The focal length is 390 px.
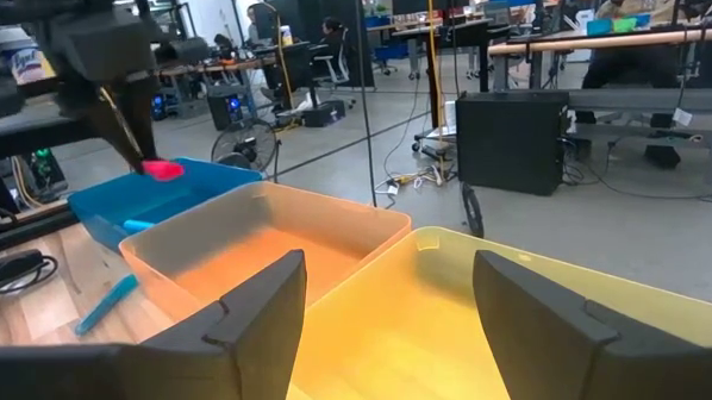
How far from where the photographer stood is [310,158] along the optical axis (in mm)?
3781

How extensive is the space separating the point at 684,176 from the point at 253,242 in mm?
2718

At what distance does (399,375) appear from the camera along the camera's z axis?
27.9cm

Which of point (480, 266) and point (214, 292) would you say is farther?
point (214, 292)

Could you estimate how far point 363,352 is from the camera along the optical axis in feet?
0.993

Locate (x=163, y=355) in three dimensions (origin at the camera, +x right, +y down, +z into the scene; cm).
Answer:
(-2.0, 1.6, 3.9)

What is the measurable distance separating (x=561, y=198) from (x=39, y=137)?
93.99 inches

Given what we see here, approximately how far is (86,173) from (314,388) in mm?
3859

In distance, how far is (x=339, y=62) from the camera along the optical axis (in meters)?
5.191

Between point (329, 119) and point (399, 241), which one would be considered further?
point (329, 119)

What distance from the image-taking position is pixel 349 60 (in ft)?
16.952

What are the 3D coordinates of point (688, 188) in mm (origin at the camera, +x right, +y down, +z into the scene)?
(1849, -63, 2121)

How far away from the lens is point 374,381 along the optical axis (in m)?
0.278

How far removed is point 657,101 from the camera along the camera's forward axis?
81.30 inches

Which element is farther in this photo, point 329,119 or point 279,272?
point 329,119

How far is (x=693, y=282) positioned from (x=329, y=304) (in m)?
1.823

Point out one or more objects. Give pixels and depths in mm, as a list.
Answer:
- yellow tray (456,330): 311 mm

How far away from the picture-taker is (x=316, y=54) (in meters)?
5.174
